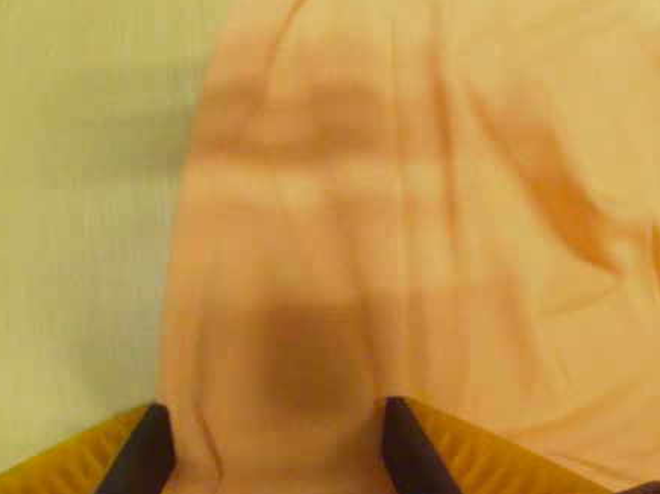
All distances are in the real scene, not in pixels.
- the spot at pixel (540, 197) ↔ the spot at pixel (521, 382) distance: 7.6 cm
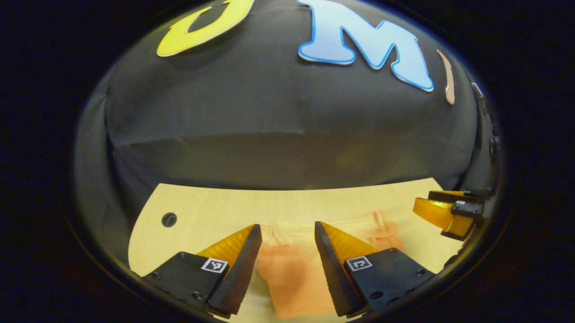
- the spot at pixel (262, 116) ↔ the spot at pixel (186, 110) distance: 21.1 cm
